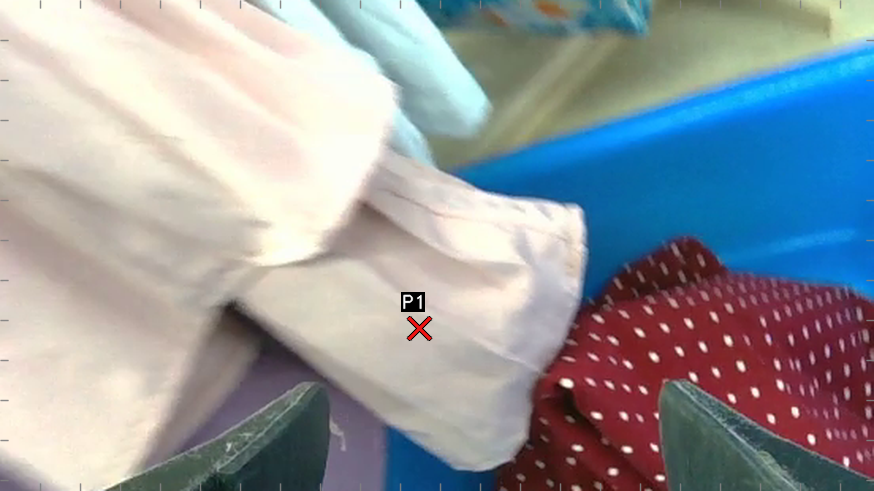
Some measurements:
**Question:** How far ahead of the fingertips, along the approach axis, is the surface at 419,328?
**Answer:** Projected onto the approach axis, the distance from the fingertips to the surface at 419,328 comes to 3.8 cm.

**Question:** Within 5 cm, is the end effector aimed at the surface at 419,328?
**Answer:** yes

